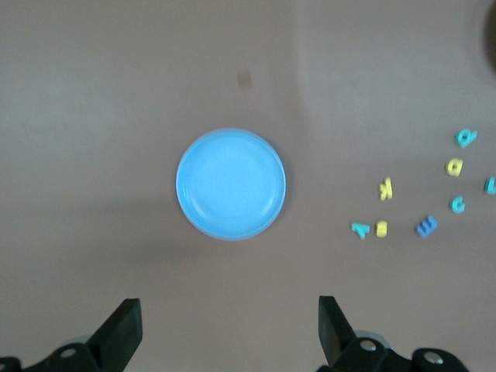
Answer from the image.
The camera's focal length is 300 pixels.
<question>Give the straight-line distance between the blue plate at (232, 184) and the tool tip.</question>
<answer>40.1cm.</answer>
